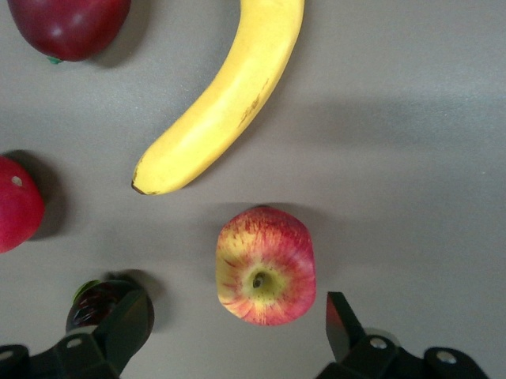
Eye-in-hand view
The breadth of the apple is about 6 centimetres.
The distance from the apple located at column 264, row 264 to the banana located at column 229, row 95 is 10 centimetres.
Of the apple and the dark plum, nearest the camera position is the apple.
